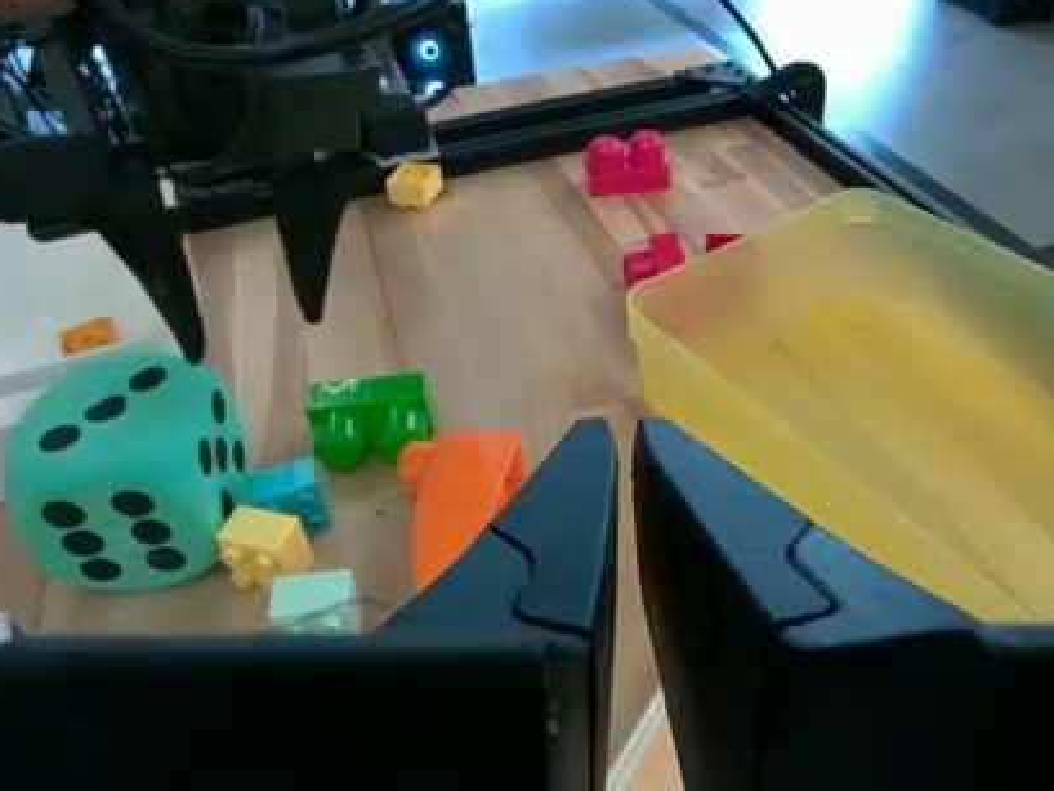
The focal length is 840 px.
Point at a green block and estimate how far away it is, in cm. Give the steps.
Location: (369, 413)
Endpoints: (312, 430), (429, 410)
Size in pixels = sqrt((429 - 312)^2 + (430 - 410)^2) = 119 px
Actual size ≈ 6.0 cm
Distance = focal length * actual size / size in pixels = 840 * 6.0 / 119 = 42.4 cm
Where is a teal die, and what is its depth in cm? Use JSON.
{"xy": [124, 452], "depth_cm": 34.6}
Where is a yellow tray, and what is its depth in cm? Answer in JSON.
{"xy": [1034, 444], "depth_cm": 41.6}
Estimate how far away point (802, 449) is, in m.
0.339
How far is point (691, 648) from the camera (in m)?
0.085
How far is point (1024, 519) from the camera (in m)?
0.381
